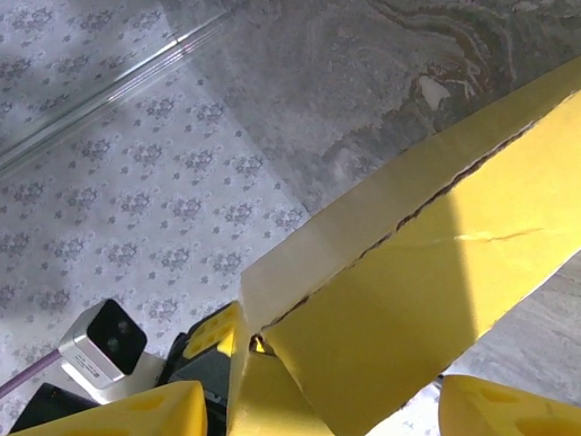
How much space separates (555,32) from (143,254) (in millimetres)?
710

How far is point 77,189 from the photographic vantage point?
763 millimetres

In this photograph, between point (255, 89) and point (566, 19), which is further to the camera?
point (255, 89)

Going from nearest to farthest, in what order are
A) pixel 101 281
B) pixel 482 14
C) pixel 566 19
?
pixel 566 19 → pixel 482 14 → pixel 101 281

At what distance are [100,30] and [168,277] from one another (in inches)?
15.35

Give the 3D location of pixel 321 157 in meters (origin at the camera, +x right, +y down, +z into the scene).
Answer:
(0.034, -0.064, 0.469)

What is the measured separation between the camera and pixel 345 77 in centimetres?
29.8

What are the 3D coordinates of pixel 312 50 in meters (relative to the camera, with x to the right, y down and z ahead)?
(0.016, -0.120, 0.317)

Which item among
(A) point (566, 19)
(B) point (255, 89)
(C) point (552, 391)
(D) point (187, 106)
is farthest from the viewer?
(D) point (187, 106)

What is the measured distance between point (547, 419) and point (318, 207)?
586 mm

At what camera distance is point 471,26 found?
0.559 feet

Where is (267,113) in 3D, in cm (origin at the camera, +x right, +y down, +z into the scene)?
(-2.8, -12.9, 55.1)

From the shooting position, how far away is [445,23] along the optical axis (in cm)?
18.2

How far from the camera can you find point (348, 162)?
40.2cm

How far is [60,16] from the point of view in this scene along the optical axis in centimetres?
60.0

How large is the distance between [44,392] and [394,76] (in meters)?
0.318

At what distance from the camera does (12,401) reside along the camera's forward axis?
680 mm

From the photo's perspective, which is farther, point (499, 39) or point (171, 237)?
point (171, 237)

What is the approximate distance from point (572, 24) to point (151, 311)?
0.720 metres

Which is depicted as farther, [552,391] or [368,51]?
[552,391]

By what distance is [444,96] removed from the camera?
0.214 metres

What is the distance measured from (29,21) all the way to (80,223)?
31.3 cm

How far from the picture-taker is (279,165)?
70.3cm
